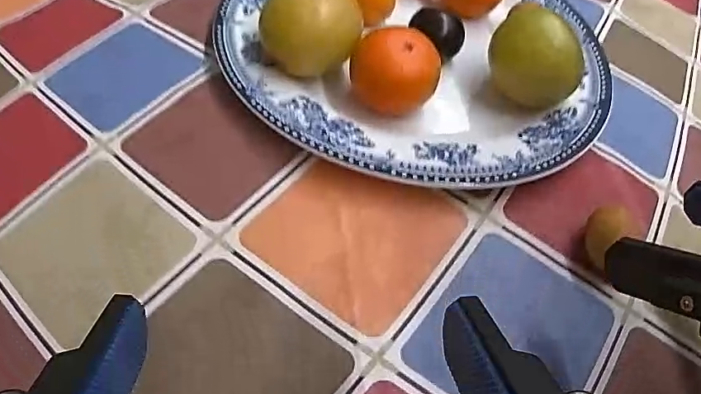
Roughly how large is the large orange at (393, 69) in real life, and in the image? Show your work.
Physical size ≈ 3.8 cm
Edges: (362, 38), (425, 101)
Size in pixels = √((425 - 362)² + (101 - 38)²) = 89 px
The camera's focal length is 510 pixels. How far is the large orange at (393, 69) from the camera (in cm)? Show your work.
Depth = focal length · physical size / size in pixels = 510 · 3.8 / 89 = 21.8 cm
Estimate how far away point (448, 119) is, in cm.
22.9
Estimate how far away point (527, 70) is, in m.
0.209
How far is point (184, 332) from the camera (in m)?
0.170
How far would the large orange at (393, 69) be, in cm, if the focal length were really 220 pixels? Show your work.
Depth = focal length · physical size / size in pixels = 220 · 3.8 / 89 = 9.4 cm
